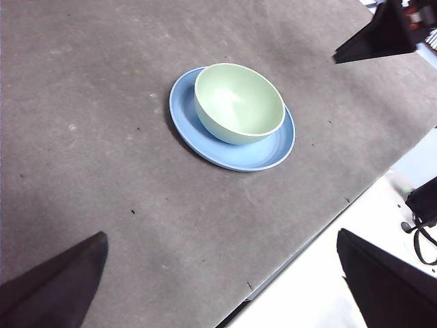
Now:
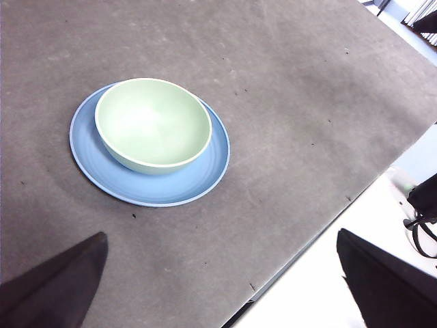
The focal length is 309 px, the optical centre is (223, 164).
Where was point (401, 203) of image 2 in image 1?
[399, 206]
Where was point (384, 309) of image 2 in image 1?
on the gripper
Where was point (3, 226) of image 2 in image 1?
[1, 219]
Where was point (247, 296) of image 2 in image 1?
[244, 295]
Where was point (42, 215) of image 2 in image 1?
[41, 209]
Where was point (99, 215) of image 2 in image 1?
[98, 210]
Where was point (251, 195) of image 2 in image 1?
[250, 194]
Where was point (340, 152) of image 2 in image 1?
[340, 154]
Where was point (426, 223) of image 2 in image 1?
[424, 227]
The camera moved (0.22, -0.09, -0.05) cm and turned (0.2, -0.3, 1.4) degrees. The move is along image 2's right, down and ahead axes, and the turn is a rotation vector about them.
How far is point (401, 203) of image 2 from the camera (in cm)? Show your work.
Same point in image 1: (399, 206)
Lens distortion: small
Corrected for the turn = (399, 206) rotated by (-0.2, 0.3, -1.4) degrees = (402, 203)
Disparity in x = 402 - 401 = 1 px, too small to triangulate
Estimated depth: about 51.4 cm
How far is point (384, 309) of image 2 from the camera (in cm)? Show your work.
Same point in image 1: it moves with the camera, so can't triangulate
Estimated depth: about 9.2 cm
